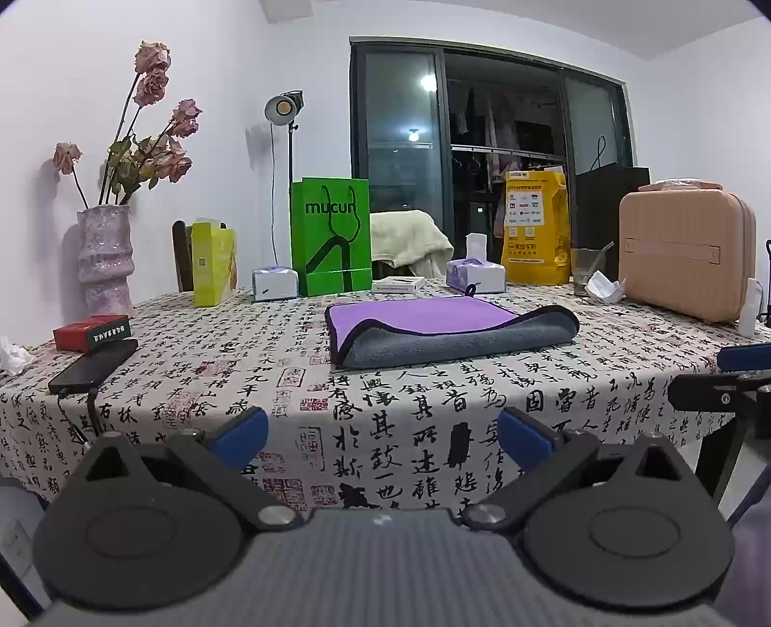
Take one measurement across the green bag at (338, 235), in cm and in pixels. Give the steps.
Actual size ≈ 18.5 cm
Edges: (291, 237), (370, 234)
Size in the image = √((370 − 291)² + (237 − 234)²) = 79 px
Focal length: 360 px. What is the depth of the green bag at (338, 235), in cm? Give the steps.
Distance = focal length × actual size ÷ size in the image = 360 × 18.5 ÷ 79 = 84.3 cm
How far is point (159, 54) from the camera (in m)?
0.42
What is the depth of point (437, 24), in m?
1.92
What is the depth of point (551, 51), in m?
2.00
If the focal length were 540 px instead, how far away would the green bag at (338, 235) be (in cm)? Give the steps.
Distance = focal length × actual size ÷ size in the image = 540 × 18.5 ÷ 79 = 126.5 cm
